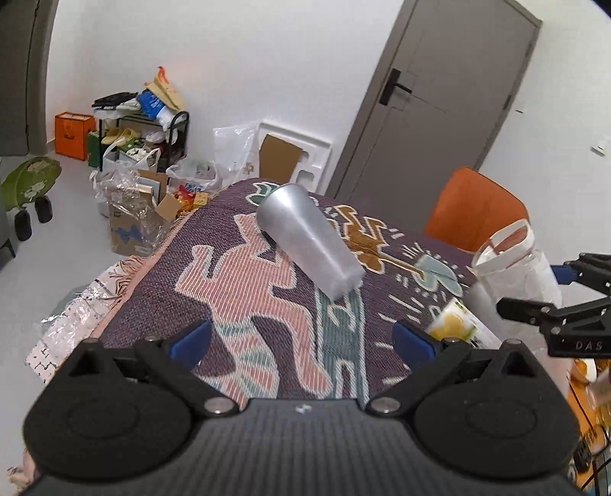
(1) Is the surface at x=435, y=84 nearer than 70 cm to the camera or not? (Y/N)
Solution: N
(2) What's the 3D distance the surface at x=394, y=88 to the surface at x=329, y=91? (Unit: centimetres) Just the number.
Solution: 37
(3) What's the depth of the surface at x=269, y=41 in this frame? (Unit: centimetres) Just the number.
Solution: 126
